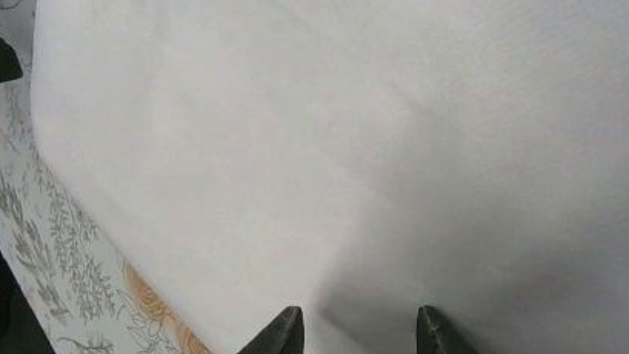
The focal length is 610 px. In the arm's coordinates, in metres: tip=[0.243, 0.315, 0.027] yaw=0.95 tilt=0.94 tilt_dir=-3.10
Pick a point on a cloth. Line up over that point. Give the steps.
Cloth: pixel (540, 103)
Going straight down, the gripper lands at: (376, 314)
Error right in the picture ~ 0.041 m
Error up in the picture ~ 0.051 m
Picture right, in the arm's axes = (cos(yaw), sin(yaw)) = (cos(0.95), sin(0.95)) = (0.582, 0.813)
Picture up, in the arm's axes = (-sin(yaw), cos(yaw)) = (-0.813, 0.582)
Move = error right * picture right + error up * picture up = 0.041 * (0.582, 0.813) + 0.051 * (-0.813, 0.582) = (-0.018, 0.063) m
New position = tip + move = (0.243, 0.315) + (-0.018, 0.063) = (0.225, 0.378) m
Length of the move = sqrt((-0.018)**2 + 0.063**2) = 0.066 m
Lined up before moving (within 0.02 m)? 0.066 >= 0.02, so no
